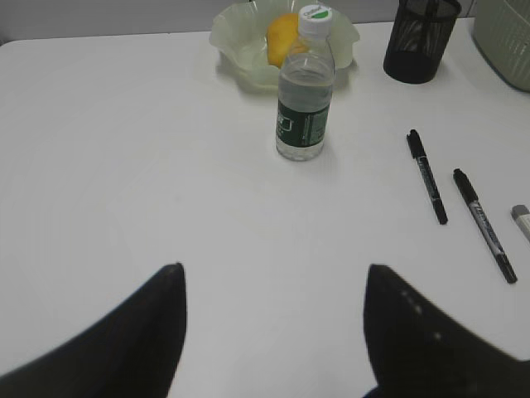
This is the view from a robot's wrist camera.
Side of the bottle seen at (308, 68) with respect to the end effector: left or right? Right
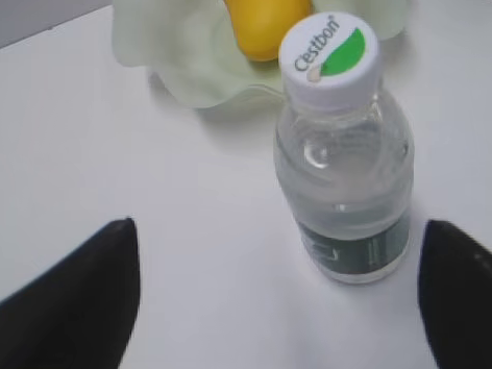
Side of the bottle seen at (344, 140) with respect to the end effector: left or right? Right
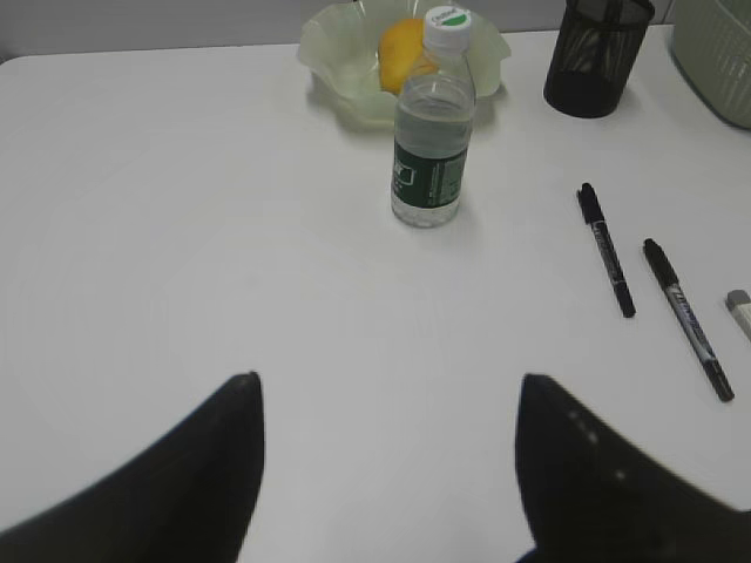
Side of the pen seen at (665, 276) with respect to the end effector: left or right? Right
